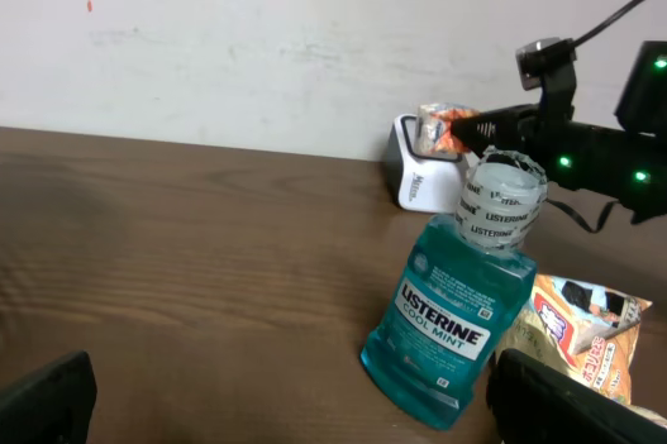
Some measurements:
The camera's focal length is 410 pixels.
What's the camera depth reading for the Listerine mouthwash bottle (cm)? -> 22.2 centimetres
To get my fingers lined up with the Listerine mouthwash bottle, which way and how far do I move sideways (cm)? -> Right: 9.4 centimetres
